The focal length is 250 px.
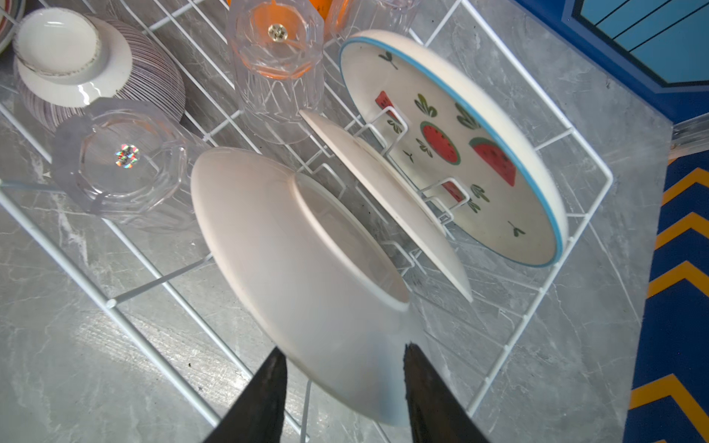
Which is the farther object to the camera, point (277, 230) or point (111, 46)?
point (111, 46)

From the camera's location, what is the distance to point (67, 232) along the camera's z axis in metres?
0.218

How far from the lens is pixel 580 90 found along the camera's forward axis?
402 millimetres

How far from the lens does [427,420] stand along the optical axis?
68 mm

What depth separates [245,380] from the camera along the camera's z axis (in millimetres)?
241

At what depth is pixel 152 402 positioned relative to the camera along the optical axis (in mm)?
220

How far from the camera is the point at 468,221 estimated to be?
25.0cm

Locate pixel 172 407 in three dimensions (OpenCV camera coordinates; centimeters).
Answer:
(-16.3, 15.6, 22.4)

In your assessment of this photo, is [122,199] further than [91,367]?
No

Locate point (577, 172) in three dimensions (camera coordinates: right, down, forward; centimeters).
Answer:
(32.7, -6.8, 37.9)

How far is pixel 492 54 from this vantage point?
1.199 feet

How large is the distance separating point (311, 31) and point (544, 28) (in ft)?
1.407

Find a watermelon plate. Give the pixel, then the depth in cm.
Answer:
(461, 160), 18.6 cm

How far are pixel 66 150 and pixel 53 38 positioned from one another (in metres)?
0.099

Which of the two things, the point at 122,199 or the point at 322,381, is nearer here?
the point at 322,381

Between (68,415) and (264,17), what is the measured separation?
1.106 ft

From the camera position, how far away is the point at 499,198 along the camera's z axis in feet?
0.585

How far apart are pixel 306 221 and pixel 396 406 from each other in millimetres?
78
